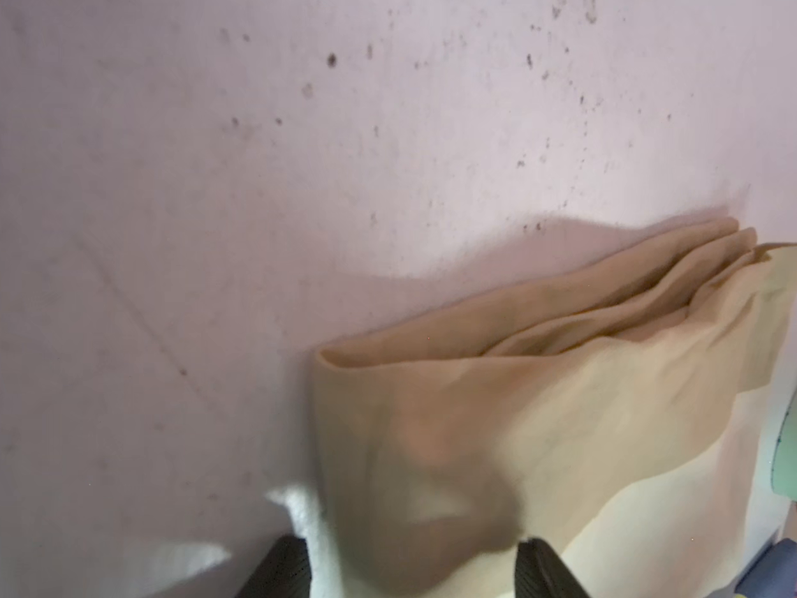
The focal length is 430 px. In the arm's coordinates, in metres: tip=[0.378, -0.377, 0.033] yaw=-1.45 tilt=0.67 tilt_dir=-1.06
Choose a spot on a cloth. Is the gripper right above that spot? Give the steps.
Cloth: pixel (764, 594)
Where the gripper would land: (370, 520)
Gap right in the picture ≈ 0.348 m
Gap up in the picture ≈ -0.205 m
Picture right, in the arm's axes = (cos(yaw), sin(yaw)) = (cos(-1.45), sin(-1.45)) = (0.121, -0.993)
Picture up, in the arm's axes = (-sin(yaw), cos(yaw)) = (0.993, 0.121)
Move = gap right × picture right + gap up × picture up = 0.348 × (0.121, -0.993) + (-0.205) × (0.993, 0.121) = (-0.161, -0.370) m
Target = tip + move = (0.378, -0.377) + (-0.161, -0.370) = (0.217, -0.747) m
Length of the move = √((-0.161)² + (-0.370)²) = 0.404 m
Lined up (within 0.02 m)? 0.404 ≥ 0.02, so no
